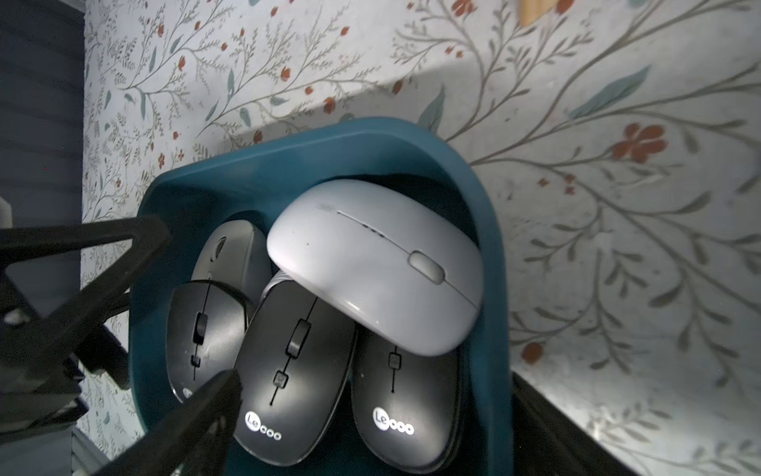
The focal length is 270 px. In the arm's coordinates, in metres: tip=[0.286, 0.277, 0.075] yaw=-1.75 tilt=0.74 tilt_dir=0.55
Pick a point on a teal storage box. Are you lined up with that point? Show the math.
Teal storage box: at (244, 184)
Going straight down, the gripper lands at: (396, 364)
Error right in the image ≈ -0.100 m
Error up in the image ≈ 0.082 m
Image right, in the arm's axes = (cos(yaw), sin(yaw)) = (cos(-1.75), sin(-1.75)) = (-0.178, -0.984)
Image up, in the arm's axes = (-sin(yaw), cos(yaw)) = (0.984, -0.178)
Move = error right × image right + error up × image up = -0.100 × (-0.178, -0.984) + 0.082 × (0.984, -0.178) = (0.098, 0.084) m
Goal = tip + move = (0.286, 0.277) + (0.098, 0.084) = (0.384, 0.361) m
Distance to move = √(0.098² + 0.084²) = 0.129 m
Lined up (within 0.02 m)? 0.129 ≥ 0.02, so no
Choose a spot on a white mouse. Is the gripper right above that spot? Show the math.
White mouse: at (381, 258)
Going straight down, the gripper lands at: (396, 364)
Error right in the image ≈ 0.002 m
Error up in the image ≈ 0.042 m
Image right, in the arm's axes = (cos(yaw), sin(yaw)) = (cos(-1.75), sin(-1.75)) = (-0.178, -0.984)
Image up, in the arm's axes = (-sin(yaw), cos(yaw)) = (0.984, -0.178)
Move = error right × image right + error up × image up = 0.002 × (-0.178, -0.984) + 0.042 × (0.984, -0.178) = (0.041, -0.009) m
Goal = tip + move = (0.286, 0.277) + (0.041, -0.009) = (0.327, 0.268) m
Distance to move = √(0.041² + (-0.009)²) = 0.042 m
Lined up (within 0.02 m)? 0.042 ≥ 0.02, so no
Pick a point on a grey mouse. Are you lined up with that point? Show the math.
Grey mouse: at (297, 348)
Going straight down, the gripper lands at: (396, 364)
Error right in the image ≈ -0.042 m
Error up in the image ≈ 0.004 m
Image right, in the arm's axes = (cos(yaw), sin(yaw)) = (cos(-1.75), sin(-1.75)) = (-0.178, -0.984)
Image up, in the arm's axes = (-sin(yaw), cos(yaw)) = (0.984, -0.178)
Move = error right × image right + error up × image up = -0.042 × (-0.178, -0.984) + 0.004 × (0.984, -0.178) = (0.011, 0.041) m
Goal = tip + move = (0.286, 0.277) + (0.011, 0.041) = (0.297, 0.318) m
Distance to move = √(0.011² + 0.041²) = 0.042 m
Lined up (within 0.02 m)? 0.042 ≥ 0.02, so no
